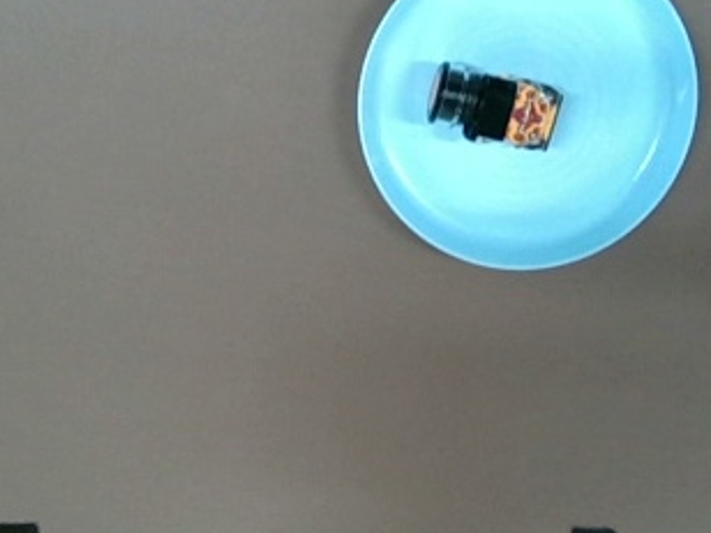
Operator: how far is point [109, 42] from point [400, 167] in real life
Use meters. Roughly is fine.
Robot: approximately 0.18 m
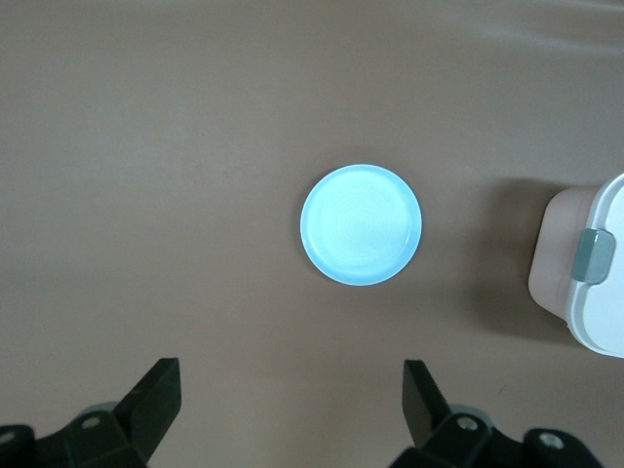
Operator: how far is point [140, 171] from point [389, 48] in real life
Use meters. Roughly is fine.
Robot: approximately 0.42 m
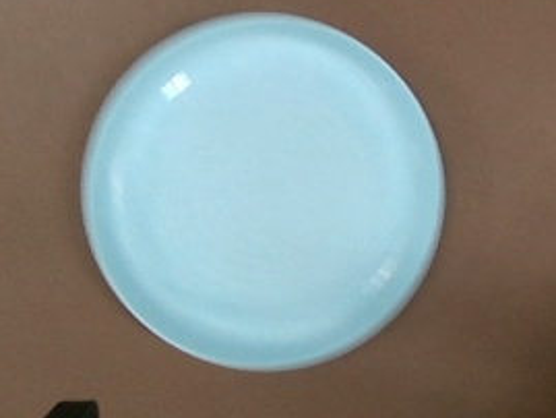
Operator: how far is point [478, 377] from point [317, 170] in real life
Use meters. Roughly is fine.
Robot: approximately 0.15 m
